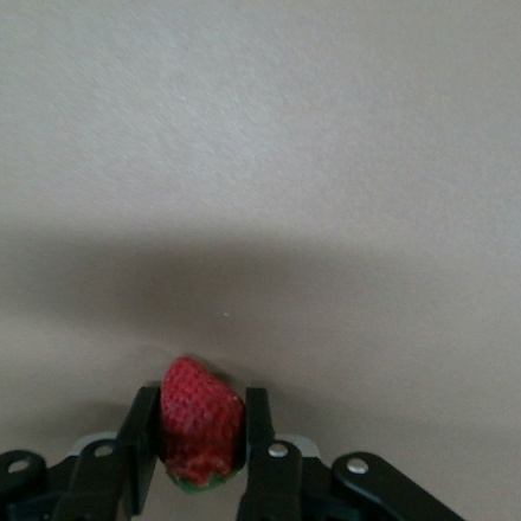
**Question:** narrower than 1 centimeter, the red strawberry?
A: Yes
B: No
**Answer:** B

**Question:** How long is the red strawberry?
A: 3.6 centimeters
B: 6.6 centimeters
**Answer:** A

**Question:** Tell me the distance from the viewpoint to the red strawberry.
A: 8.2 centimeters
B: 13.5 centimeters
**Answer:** B

